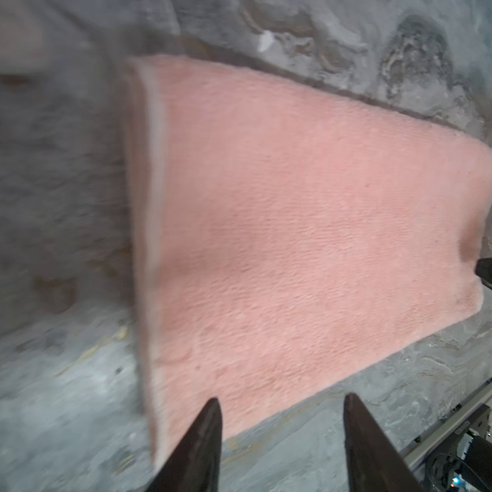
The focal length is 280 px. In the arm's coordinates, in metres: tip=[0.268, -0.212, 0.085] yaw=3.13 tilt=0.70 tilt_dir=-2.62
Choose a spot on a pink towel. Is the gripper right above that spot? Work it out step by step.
Pink towel: pixel (310, 203)
Spot straight below the gripper: (212, 346)
Offset right in the image ≈ 0.059 m
Offset up in the image ≈ 0.068 m
Image right, in the arm's axes = (cos(yaw), sin(yaw)) = (cos(3.13), sin(3.13)) = (-1.000, 0.012)
Image up, in the arm's axes = (-sin(yaw), cos(yaw)) = (-0.012, -1.000)
Move = offset right × image right + offset up × image up = 0.059 × (-1.000, 0.012) + 0.068 × (-0.012, -1.000) = (-0.060, -0.067) m
New position = tip + move = (0.268, -0.212) + (-0.060, -0.067) = (0.208, -0.279) m
Length of the move = √((-0.060)² + (-0.067)²) = 0.090 m
Lined up (within 0.02 m)? 0.090 ≥ 0.02, so no
